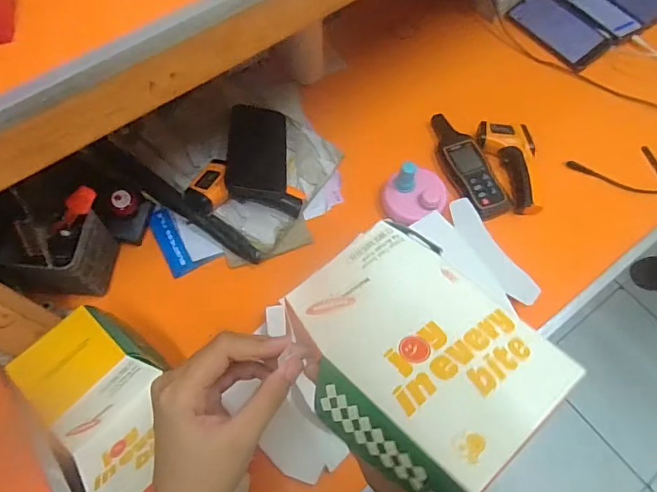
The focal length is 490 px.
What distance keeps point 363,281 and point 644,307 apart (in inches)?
67.31

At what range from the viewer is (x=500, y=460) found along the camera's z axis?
22.7 centimetres

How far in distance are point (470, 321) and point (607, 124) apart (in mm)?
723

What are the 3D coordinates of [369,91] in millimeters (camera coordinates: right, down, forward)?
(71, -270, 849)

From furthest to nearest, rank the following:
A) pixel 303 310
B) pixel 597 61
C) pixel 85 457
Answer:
pixel 597 61 > pixel 85 457 > pixel 303 310

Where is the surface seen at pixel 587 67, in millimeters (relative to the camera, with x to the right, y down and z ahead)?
(445, -307, 837)

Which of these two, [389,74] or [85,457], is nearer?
[85,457]

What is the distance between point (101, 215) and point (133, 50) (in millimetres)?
351

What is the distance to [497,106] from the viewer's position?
2.882 feet

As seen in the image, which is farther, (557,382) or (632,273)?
(632,273)

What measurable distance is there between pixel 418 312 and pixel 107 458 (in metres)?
0.349

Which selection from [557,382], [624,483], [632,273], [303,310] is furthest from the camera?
[632,273]

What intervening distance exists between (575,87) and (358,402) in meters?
0.801

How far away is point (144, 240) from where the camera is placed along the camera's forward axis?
0.696 meters

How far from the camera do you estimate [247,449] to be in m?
0.281

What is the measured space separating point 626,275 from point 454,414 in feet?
5.713

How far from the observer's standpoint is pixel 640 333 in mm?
1684

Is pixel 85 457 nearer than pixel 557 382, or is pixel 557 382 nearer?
pixel 557 382

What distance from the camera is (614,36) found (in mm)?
840

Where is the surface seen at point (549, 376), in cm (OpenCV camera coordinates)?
(12.0, 7.1, 26.5)

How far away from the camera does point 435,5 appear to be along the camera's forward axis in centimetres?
83.4

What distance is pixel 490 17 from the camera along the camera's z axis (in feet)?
2.812

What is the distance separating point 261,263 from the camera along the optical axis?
0.661m
